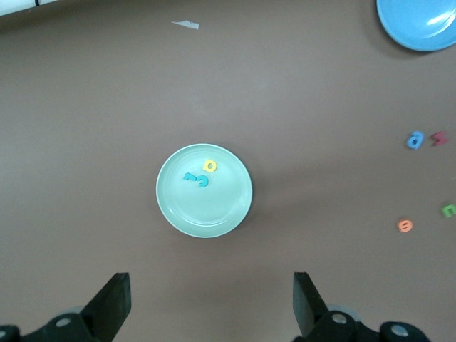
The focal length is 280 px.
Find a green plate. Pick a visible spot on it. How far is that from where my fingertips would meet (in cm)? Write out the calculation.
Where the fingertips would meet: at (212, 278), depth ≈ 16.4 cm
Green plate: at (206, 211), depth ≈ 59.1 cm
Ahead = object depth − fingertip depth = 59.1 − 16.4 = 42.7 cm
Right of the fingertips ≈ -3.9 cm
Down from the fingertips ≈ 1.7 cm
Distance = √(ahead² + right² + down²) = √(42.7² + (-3.9)² + 1.7²) = 42.9 cm
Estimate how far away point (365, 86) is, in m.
0.546
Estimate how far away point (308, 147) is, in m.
0.569
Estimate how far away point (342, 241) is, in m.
0.597
